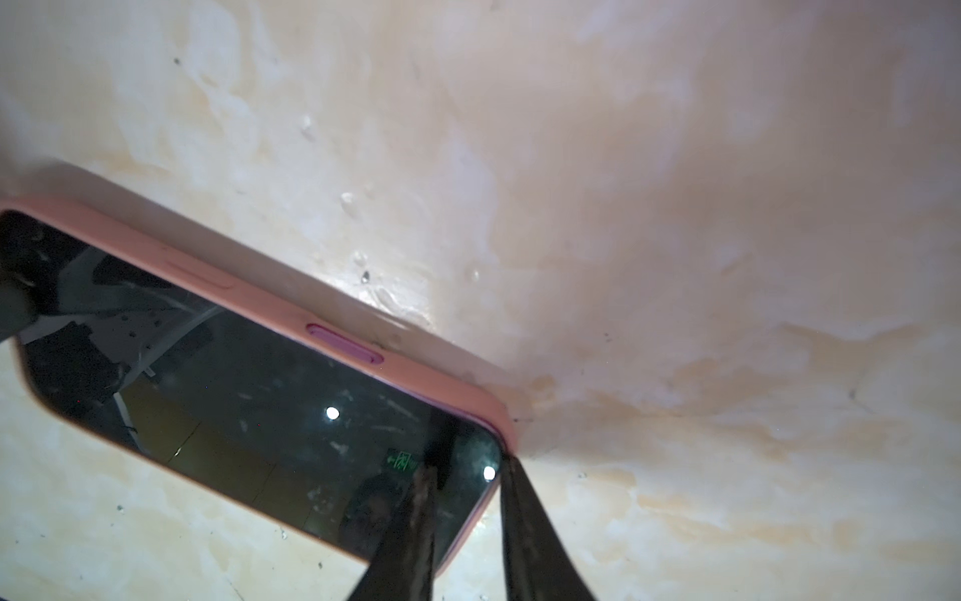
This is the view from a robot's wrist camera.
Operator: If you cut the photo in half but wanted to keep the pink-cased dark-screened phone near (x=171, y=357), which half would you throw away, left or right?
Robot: right
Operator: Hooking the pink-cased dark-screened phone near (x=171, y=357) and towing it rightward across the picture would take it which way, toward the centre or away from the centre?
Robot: toward the centre
